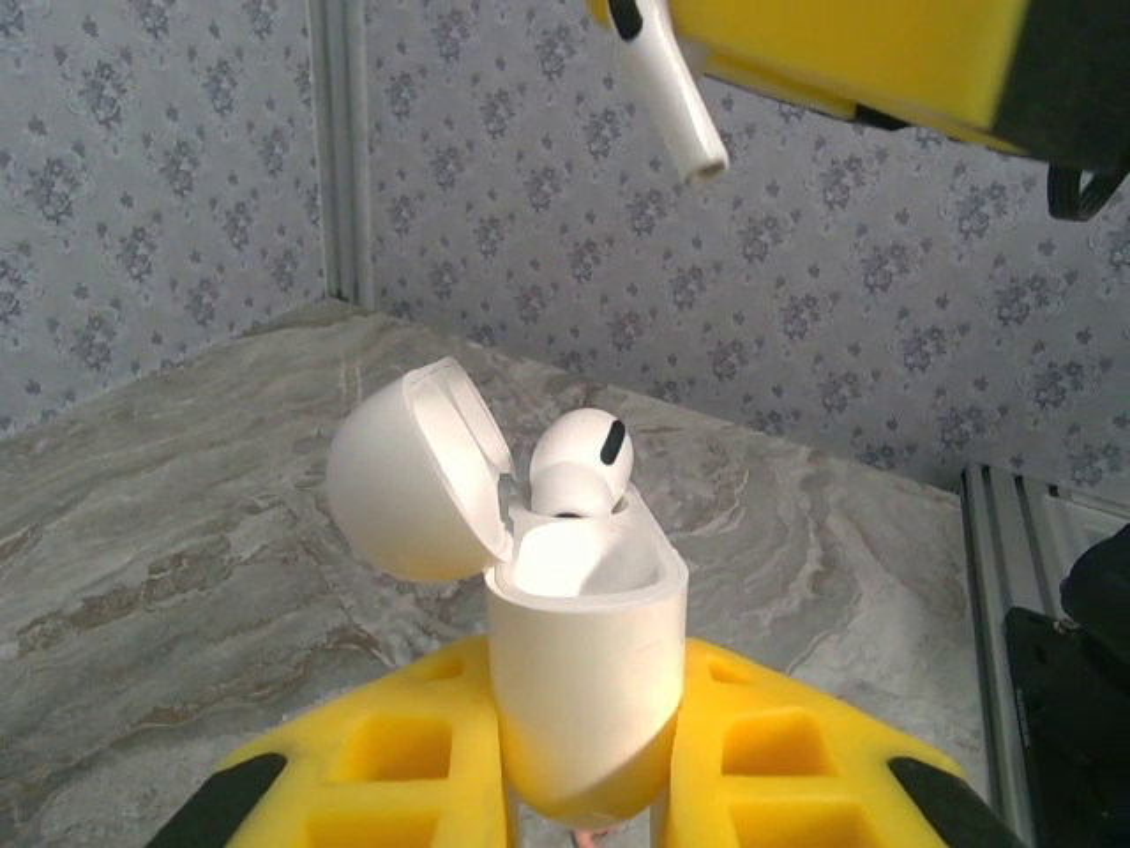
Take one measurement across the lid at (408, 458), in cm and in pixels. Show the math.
Actual size ≈ 2.0 cm
Edges: (376, 393), (467, 575)
Apparent size = √((467 - 376)² + (575 - 393)²) = 203 px
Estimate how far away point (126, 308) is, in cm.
61.6
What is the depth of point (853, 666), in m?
0.44
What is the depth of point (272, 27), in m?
0.67
